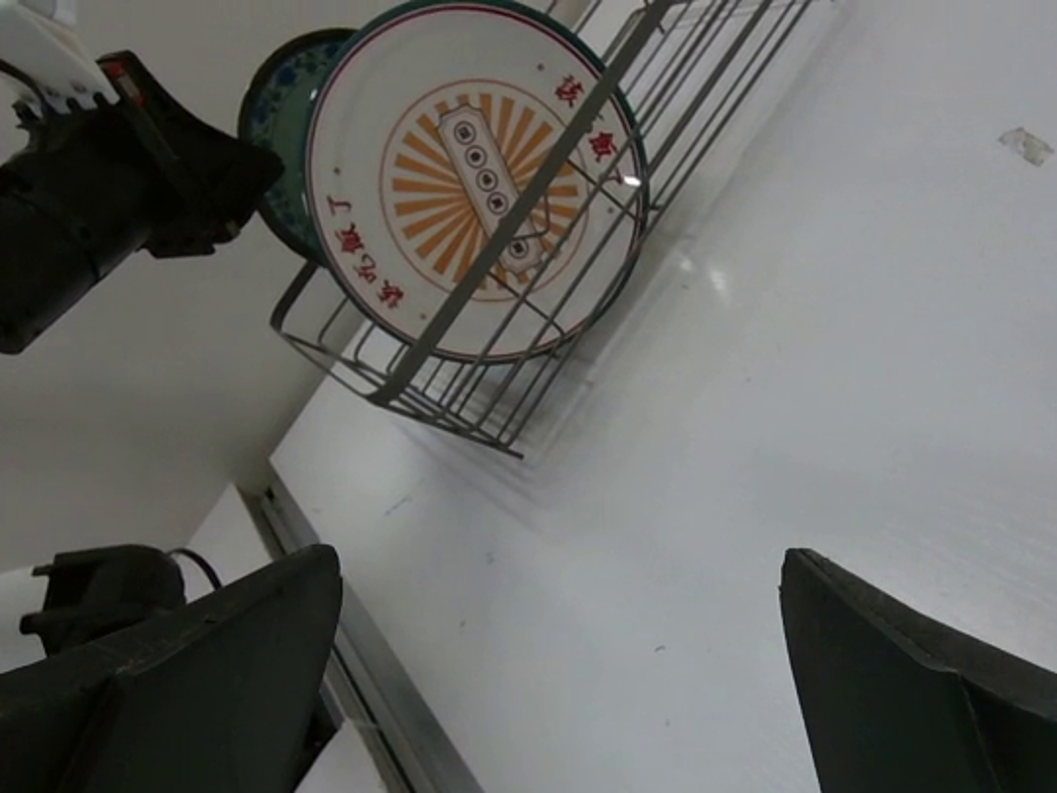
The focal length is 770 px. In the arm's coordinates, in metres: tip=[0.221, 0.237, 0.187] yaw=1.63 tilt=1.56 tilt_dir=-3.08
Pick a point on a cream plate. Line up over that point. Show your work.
Cream plate: pixel (484, 179)
Going straight down, the gripper lands at: (902, 778)
Gap right in the image: about -0.111 m
Gap up in the image: about 0.327 m
Image right, in the arm's axes = (cos(yaw), sin(yaw)) = (cos(1.63), sin(1.63)) = (-0.059, 0.998)
Image up, in the arm's axes = (-sin(yaw), cos(yaw)) = (-0.998, -0.059)
Move = gap right * image right + gap up * image up = -0.111 * (-0.059, 0.998) + 0.327 * (-0.998, -0.059) = (-0.320, -0.130) m
Target = tip + move = (0.221, 0.237) + (-0.320, -0.130) = (-0.099, 0.107) m
Distance to move = sqrt((-0.320)^2 + (-0.130)^2) = 0.345 m
Lined up before the move (within 0.02 m)? 0.345 >= 0.02, so no
